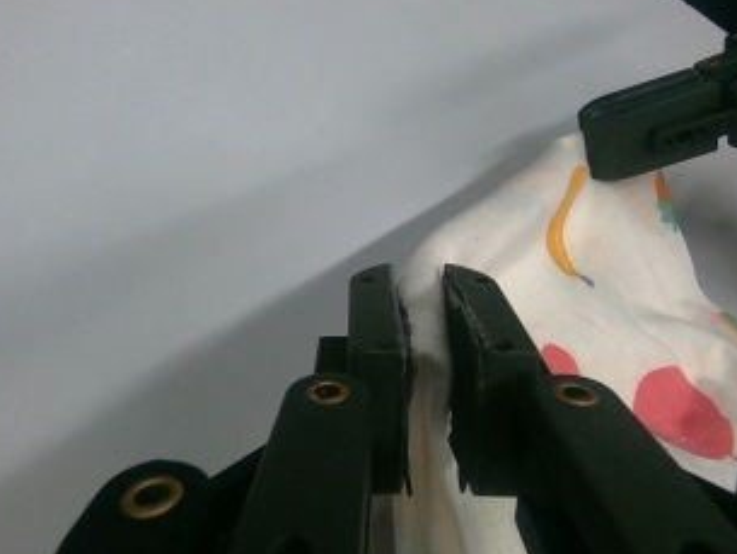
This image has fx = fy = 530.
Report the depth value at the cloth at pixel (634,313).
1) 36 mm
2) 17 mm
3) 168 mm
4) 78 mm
3)
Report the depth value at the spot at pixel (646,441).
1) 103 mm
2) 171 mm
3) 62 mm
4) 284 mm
3)
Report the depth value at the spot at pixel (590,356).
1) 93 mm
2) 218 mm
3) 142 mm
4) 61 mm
3)
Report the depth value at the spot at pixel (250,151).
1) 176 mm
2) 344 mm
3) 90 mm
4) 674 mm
1)
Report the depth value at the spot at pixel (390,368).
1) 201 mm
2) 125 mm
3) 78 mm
3)
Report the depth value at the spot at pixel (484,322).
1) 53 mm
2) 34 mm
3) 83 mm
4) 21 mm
3)
